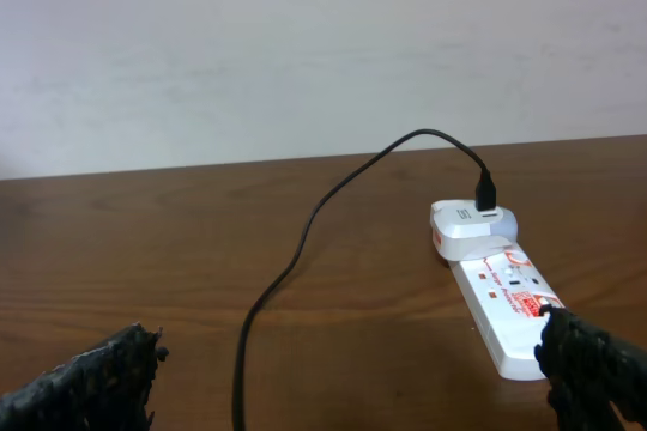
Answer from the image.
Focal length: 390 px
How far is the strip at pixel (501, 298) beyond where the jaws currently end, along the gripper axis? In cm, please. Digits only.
17.3
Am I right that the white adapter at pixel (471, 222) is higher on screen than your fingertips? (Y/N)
Y.
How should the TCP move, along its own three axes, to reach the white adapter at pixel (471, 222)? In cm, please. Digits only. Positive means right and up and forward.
[11.4, -7.2, 22.6]
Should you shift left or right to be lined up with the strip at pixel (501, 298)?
right
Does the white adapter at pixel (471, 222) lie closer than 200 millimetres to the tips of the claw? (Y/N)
N.
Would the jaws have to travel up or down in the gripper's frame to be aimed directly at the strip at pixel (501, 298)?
down
